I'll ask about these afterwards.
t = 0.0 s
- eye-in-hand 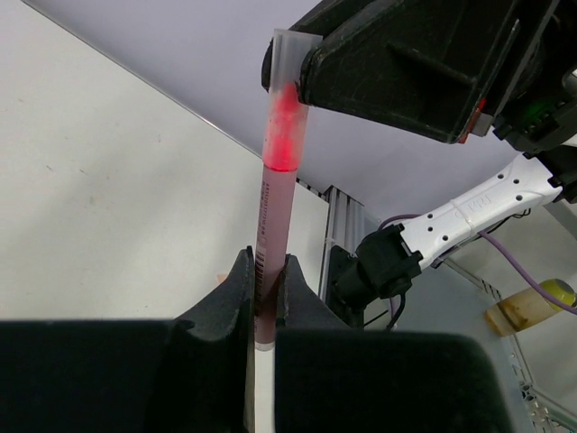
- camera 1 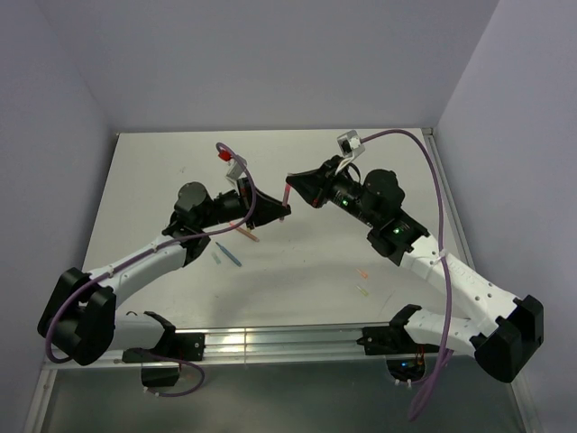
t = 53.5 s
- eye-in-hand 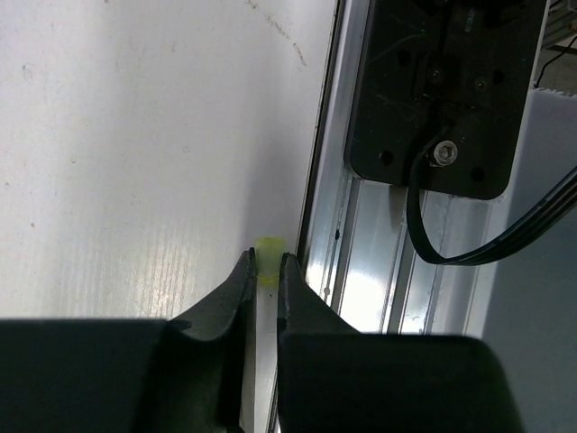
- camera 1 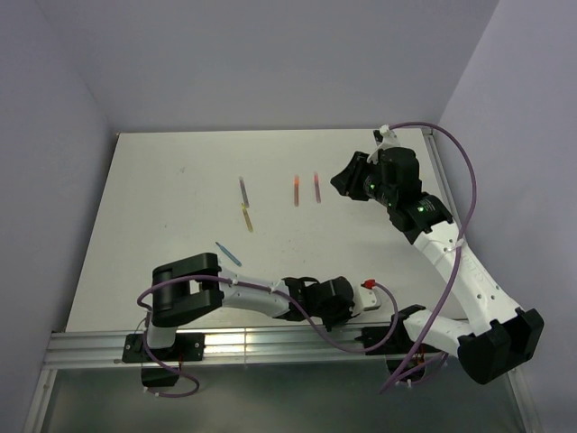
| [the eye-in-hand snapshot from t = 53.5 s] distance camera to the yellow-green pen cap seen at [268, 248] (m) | 0.15 |
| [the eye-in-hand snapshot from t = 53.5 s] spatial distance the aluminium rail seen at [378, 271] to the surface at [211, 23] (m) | 0.12 |
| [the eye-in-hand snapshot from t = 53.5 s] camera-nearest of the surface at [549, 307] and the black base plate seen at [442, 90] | black base plate seen at [442, 90] |
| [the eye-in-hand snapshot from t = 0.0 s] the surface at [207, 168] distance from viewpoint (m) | 0.59 |
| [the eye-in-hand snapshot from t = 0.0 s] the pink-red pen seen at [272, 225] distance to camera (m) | 0.12 |
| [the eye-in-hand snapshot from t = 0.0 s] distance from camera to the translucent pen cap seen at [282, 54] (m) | 0.10 |
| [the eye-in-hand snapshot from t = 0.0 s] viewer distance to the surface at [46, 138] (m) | 0.45 |
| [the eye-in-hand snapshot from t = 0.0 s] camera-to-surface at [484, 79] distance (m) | 0.13 |
